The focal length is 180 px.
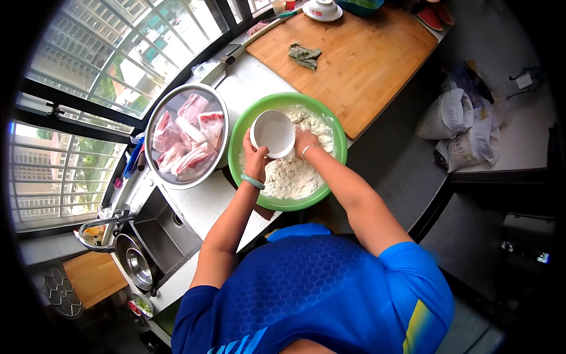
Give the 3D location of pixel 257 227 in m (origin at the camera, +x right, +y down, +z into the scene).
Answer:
(-0.097, 0.201, 0.597)

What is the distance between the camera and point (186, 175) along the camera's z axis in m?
0.512

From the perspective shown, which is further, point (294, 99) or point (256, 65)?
point (256, 65)

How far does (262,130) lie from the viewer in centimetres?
49.3

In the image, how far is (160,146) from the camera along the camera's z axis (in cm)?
52.6

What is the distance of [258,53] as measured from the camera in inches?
23.67

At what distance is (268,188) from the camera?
0.557 meters

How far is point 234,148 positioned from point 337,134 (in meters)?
0.300

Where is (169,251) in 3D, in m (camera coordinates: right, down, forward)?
(-0.640, 0.454, 0.773)

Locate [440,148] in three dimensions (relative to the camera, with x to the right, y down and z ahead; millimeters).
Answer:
(1291, -173, 1100)

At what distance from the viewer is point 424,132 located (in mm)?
1156

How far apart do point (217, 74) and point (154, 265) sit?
3.210 feet

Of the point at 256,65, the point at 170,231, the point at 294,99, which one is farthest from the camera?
the point at 170,231

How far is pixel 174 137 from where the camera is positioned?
535 mm

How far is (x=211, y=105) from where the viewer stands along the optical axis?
529 millimetres

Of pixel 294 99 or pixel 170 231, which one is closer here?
pixel 294 99

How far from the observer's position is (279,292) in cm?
18.4

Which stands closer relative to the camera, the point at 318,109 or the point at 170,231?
the point at 318,109

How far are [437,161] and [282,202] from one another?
4.875ft

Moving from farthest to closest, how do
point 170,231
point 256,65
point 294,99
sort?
point 170,231 → point 256,65 → point 294,99

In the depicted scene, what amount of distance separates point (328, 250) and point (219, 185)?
1.603 ft

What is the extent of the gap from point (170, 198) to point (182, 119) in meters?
0.323

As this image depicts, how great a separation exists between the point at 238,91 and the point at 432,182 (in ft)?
5.377
